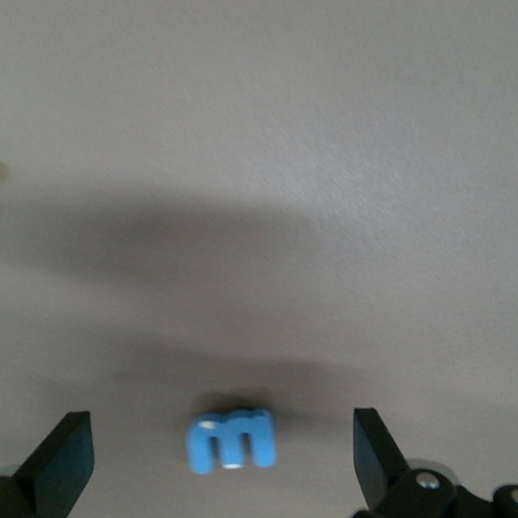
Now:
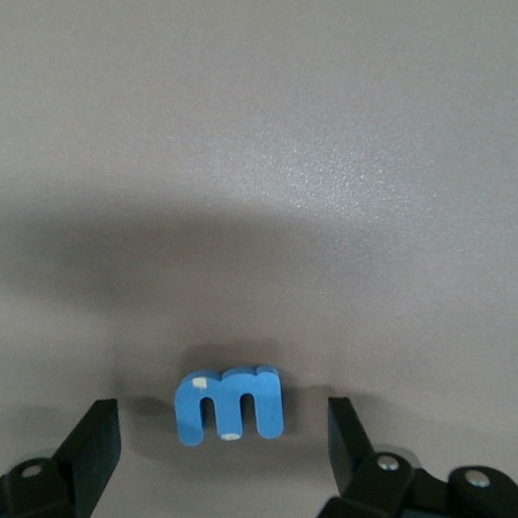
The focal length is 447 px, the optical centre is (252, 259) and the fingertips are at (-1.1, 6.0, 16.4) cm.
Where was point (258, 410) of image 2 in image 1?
[254, 445]
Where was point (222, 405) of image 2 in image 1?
[226, 443]
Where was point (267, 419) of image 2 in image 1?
[262, 451]
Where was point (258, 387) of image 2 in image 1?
[254, 427]
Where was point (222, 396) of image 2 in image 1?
[225, 435]
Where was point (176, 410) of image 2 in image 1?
[187, 446]
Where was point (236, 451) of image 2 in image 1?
[239, 478]
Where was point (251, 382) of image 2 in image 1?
[248, 424]
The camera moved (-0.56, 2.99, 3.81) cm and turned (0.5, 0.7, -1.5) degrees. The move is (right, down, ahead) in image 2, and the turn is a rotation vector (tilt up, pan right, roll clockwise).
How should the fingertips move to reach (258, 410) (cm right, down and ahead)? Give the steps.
In image 1: (254, 445)
Lens distortion: small
With the camera's turn undone = (254, 445) rotated by (-0.5, -0.7, 1.5) degrees = (244, 450)
Shift in y = 450 - 410 = 40 px
Pixels from centre = 450 - 259 = 191 px
Depth = (focal length * move down - pixels from centre * move ahead) / shift = (447 * 2.99 - 191 * 3.81) / 40 = (1336.53 - 727.71) / 40 = 608.82 / 40 = 15.2 cm
Right of the camera = (x - centre x) * depth / focal length = (258 - 252) * 15.2 / 447 = 0.2 cm
Down from the camera = (y - centre y) * depth / focal length = (410 - 259) * 15.2 / 447 = 5.1 cm
From the fingertips = (right, down, depth) - fingertips = (0.2, 5.1, 15.2) - (-1.1, 6.0, 16.4) = (1.3, -0.9, -1.2) cm
Is that point where the fingertips would close? yes
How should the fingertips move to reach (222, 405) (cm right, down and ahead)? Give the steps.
In image 1: (226, 443)
Lens distortion: small
With the camera's turn undone = (226, 443) rotated by (-0.5, -0.7, 1.5) degrees = (216, 447)
Shift in y = 447 - 405 = 42 px
Pixels from centre = 447 - 259 = 188 px
Depth = (focal length * move down - pixels from centre * move ahead) / shift = (447 * 2.99 - 188 * 3.81) / 42 = (1336.53 - 716.28) / 42 = 620.25 / 42 = 14.8 cm
Right of the camera = (x - centre x) * depth / focal length = (222 - 252) * 14.8 / 447 = -1.0 cm
Down from the camera = (y - centre y) * depth / focal length = (405 - 259) * 14.8 / 447 = 4.8 cm
From the fingertips = (right, down, depth) - fingertips = (-1.0, 4.8, 14.8) - (-1.1, 6.0, 16.4) = (0.1, -1.2, -1.6) cm
Is that point where the fingertips would close? maybe
